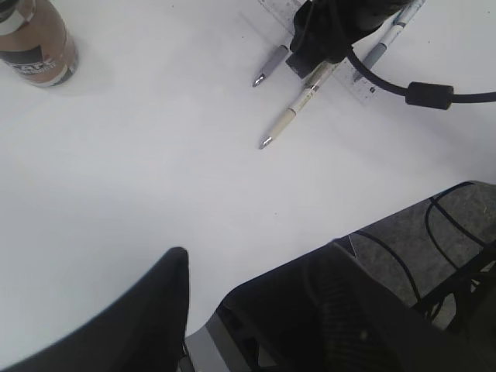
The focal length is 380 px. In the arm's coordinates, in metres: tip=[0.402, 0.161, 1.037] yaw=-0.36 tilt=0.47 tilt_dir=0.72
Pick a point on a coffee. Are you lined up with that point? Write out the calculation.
Coffee: at (39, 49)
Where the gripper would land: (189, 214)
Offset right in the picture ~ -0.120 m
Offset up in the picture ~ 0.130 m
Picture right, in the arm's axes = (cos(yaw), sin(yaw)) = (cos(-0.36), sin(-0.36)) = (0.936, -0.352)
Picture up, in the arm's axes = (-sin(yaw), cos(yaw)) = (0.352, 0.936)
Move = offset right * picture right + offset up * picture up = -0.120 * (0.936, -0.352) + 0.130 * (0.352, 0.936) = (-0.067, 0.164) m
New position = tip + move = (0.402, 0.161) + (-0.067, 0.164) = (0.335, 0.325) m
Distance to move = sqrt((-0.067)**2 + 0.164**2) = 0.177 m
Lined up (within 0.02 m)? 0.177 >= 0.02, so no
